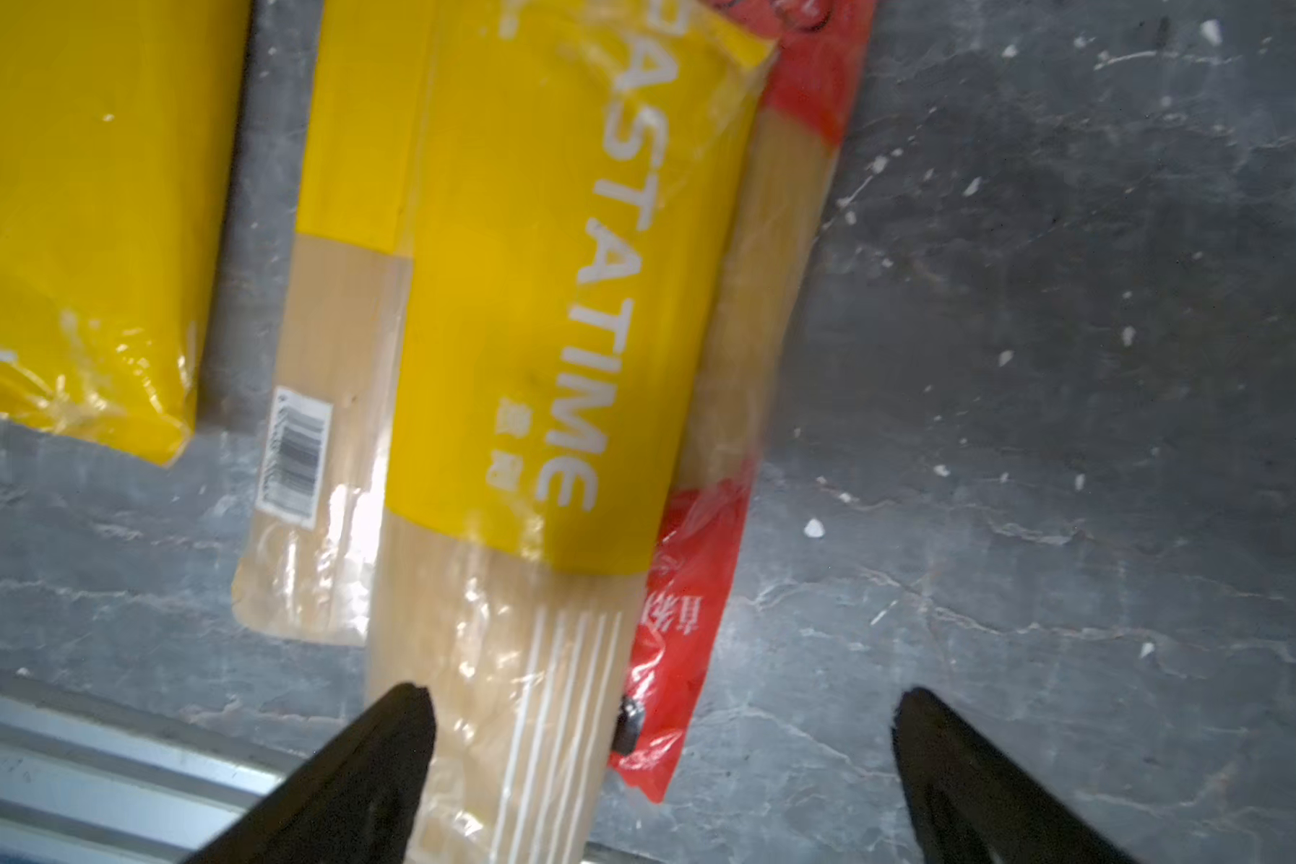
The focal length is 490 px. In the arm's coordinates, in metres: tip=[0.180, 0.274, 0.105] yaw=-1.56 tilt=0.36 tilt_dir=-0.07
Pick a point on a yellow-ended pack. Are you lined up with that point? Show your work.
Yellow-ended pack: at (118, 74)
Where the gripper would land: (653, 582)
Error right in the picture ≈ -0.151 m
Error up in the picture ≈ 0.142 m
Picture right, in the arm's axes = (cos(yaw), sin(yaw)) = (cos(-1.56), sin(-1.56)) = (0.011, -1.000)
Picture up, in the arm's axes = (-sin(yaw), cos(yaw)) = (1.000, 0.011)
Move = error right × picture right + error up × picture up = -0.151 × (0.011, -1.000) + 0.142 × (1.000, 0.011) = (0.140, 0.153) m
Target = tip + move = (0.180, 0.274) + (0.140, 0.153) = (0.320, 0.427) m
Distance to move = √(0.140² + 0.153²) = 0.207 m
Lined up (within 0.02 m)? 0.207 ≥ 0.02, so no
